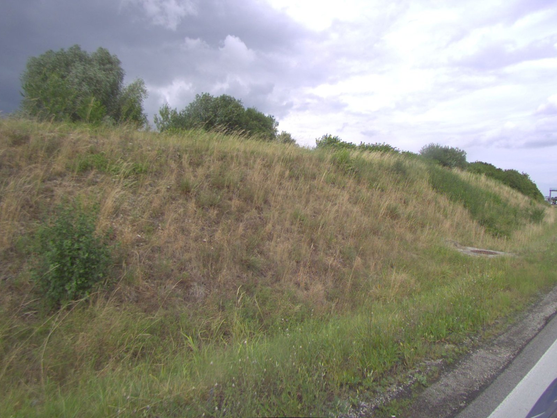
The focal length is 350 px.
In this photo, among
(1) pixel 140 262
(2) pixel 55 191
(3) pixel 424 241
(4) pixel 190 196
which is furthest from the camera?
(3) pixel 424 241

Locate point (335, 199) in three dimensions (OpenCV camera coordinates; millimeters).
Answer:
(1809, -284, 10924)

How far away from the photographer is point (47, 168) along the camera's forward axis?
6.69 meters

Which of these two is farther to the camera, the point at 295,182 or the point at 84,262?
the point at 295,182

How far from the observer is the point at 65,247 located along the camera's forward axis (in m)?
4.39

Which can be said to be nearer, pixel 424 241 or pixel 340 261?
pixel 340 261

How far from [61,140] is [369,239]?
767 centimetres

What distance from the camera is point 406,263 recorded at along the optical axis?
8830mm

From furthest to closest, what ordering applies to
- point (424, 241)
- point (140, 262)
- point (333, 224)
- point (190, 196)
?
point (424, 241)
point (333, 224)
point (190, 196)
point (140, 262)

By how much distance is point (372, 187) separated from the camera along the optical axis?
531 inches

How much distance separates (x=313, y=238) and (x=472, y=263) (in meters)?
4.24

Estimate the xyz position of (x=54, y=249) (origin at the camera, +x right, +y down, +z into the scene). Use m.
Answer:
(-2.71, 0.47, 4.29)

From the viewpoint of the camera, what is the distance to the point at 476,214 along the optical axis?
57.7 feet

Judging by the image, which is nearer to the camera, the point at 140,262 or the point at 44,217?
the point at 44,217

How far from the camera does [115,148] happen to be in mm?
8053

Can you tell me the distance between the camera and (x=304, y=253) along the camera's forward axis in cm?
772

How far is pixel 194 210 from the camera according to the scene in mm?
7426

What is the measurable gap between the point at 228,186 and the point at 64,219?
14.1 ft

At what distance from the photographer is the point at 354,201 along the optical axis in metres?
11.7

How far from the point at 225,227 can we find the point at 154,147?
10.6ft

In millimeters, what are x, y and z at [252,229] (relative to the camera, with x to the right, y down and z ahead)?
(-554, 433, 7592)

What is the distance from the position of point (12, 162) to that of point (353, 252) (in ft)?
23.6

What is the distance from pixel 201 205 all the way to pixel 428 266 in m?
5.84
